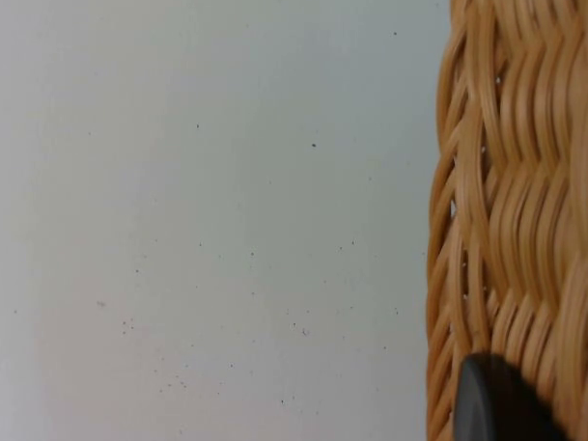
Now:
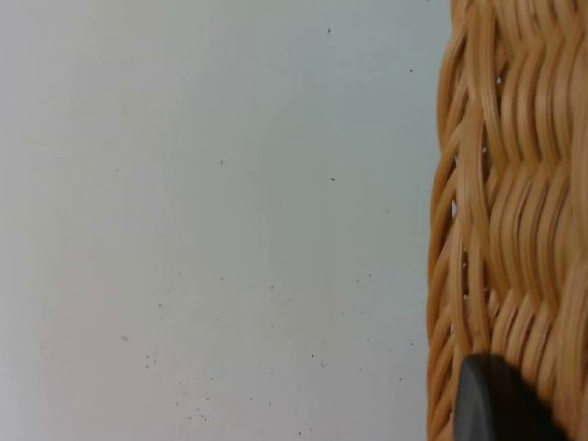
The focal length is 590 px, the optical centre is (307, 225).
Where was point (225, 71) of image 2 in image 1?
[202, 34]
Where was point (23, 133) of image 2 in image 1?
out of view
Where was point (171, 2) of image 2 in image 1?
out of view
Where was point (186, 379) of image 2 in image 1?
[165, 347]
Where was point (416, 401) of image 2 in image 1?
[399, 371]
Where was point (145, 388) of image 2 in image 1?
[122, 355]
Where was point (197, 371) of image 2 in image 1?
[176, 338]
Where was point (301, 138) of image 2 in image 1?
[282, 104]
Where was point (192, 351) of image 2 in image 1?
[171, 319]
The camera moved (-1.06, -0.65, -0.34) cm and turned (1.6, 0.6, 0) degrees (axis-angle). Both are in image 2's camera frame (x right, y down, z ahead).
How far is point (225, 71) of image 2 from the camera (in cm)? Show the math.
Match in image 1: (202, 34)
Lens distortion: small
Without the rotation = (202, 34) rotated by (-1.6, -0.6, 0) degrees = (197, 52)
Parallax in x = 197 − 225 = -28 px
Pixels from centre = 197 − 307 = -110 px
Depth = (focal length × move right − pixels from centre × move ahead) ÷ parallax = (590 × (-1.06) − (-110) × (-0.34)) ÷ (-28) = (-625.4 − 37.4) ÷ (-28) = -662.8 ÷ (-28) = 23.7 cm
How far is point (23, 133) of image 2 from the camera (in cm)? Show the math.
Match in image 1: out of view, so can't triangulate
Depth by eye ≈ 21.3 cm
